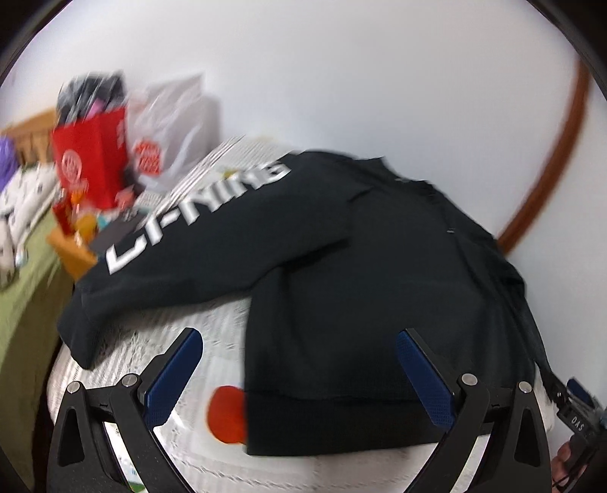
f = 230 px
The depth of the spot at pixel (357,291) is 28 cm.
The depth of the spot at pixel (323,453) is 15 cm.
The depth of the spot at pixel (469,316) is 29 cm.
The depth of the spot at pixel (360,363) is 21 cm.
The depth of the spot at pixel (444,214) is 52 cm.
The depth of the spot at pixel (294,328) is 22 cm.
